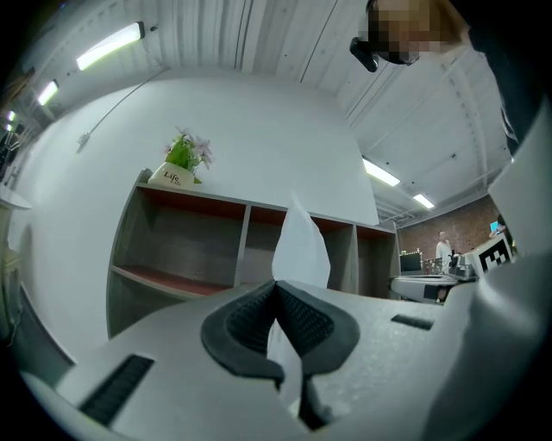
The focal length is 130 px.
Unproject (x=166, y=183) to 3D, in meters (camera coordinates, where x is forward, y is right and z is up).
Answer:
(0.263, -0.269, 0.088)

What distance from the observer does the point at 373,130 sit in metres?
1.366

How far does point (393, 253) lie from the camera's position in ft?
1.310

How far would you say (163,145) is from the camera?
41.8 cm

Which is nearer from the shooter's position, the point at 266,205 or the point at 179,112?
the point at 266,205

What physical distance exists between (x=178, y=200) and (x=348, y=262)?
508 millimetres

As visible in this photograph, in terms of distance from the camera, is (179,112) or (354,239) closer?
(354,239)

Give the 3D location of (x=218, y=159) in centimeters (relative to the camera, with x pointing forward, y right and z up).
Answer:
(45.8, -21.9, 22.9)

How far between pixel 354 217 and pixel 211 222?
1.898ft

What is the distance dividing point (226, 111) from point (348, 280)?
932 mm

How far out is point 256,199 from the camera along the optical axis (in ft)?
1.459

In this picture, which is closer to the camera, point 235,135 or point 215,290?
point 215,290

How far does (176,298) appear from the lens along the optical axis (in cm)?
28.2

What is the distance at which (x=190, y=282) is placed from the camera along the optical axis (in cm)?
27.3

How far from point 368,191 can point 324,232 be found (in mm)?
444

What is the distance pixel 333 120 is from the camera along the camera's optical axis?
813mm

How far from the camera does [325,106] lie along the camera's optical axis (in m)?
0.877
